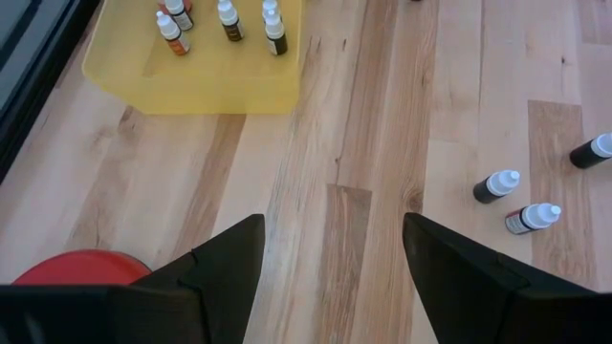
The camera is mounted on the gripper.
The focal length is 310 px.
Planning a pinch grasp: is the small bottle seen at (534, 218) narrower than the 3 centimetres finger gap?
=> Yes.
